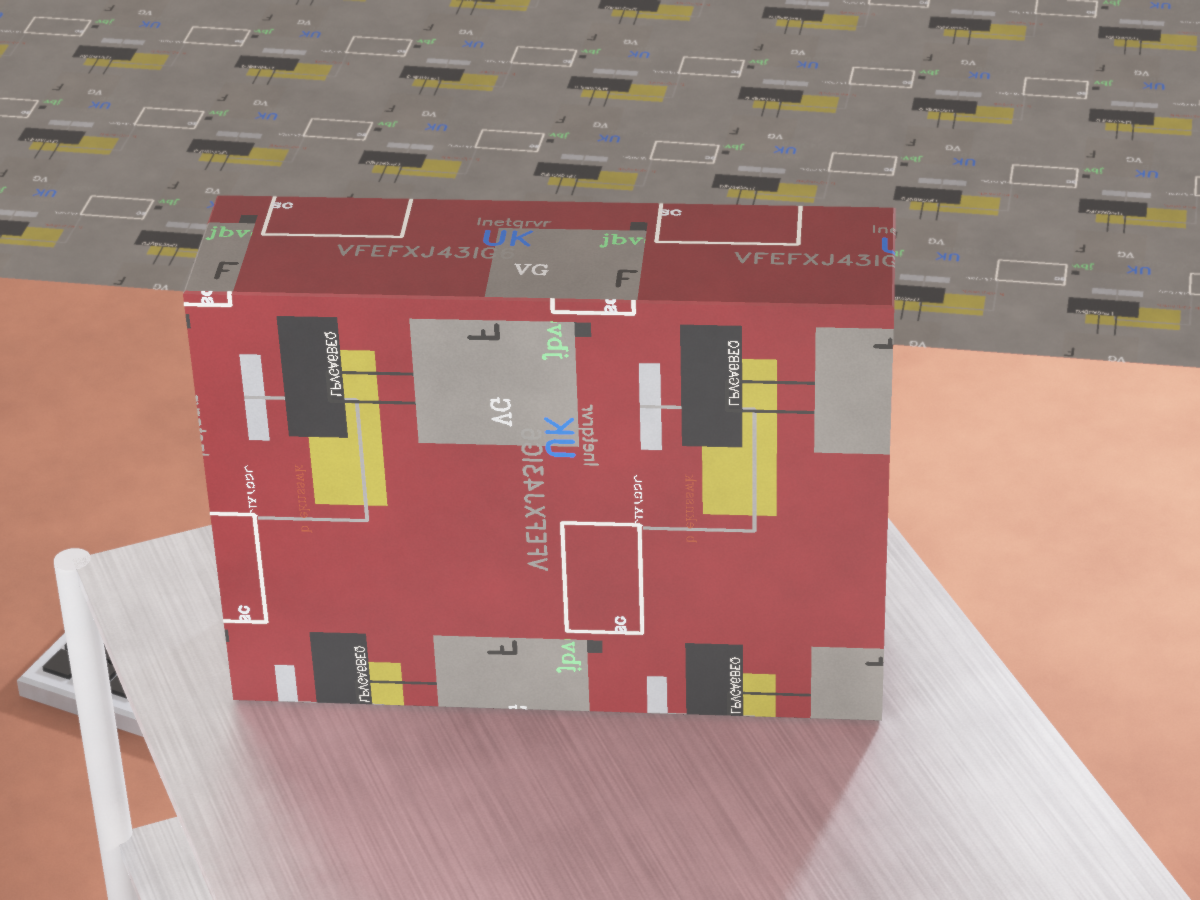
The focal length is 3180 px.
Q: Could you estimate how far the box located at [548, 452] is from the camera?
A: 1.06 m
Q: What's the range from the camera to the spot at [772, 489]?
A: 1.07 m
Q: depth of the spot at [999, 159]
A: 3.54 m
Q: How far is the spot at [106, 857] from where the picture was taken?
A: 1.29 m
Q: How far would I have to move to get from the spot at [452, 763] to the box located at [548, 452] in a straight line?
A: 0.12 m
Q: How far off is the spot at [180, 857] from whoever took this picture?
A: 1.28 m
Q: Quick one: depth of the spot at [1184, 510]?
A: 1.70 m
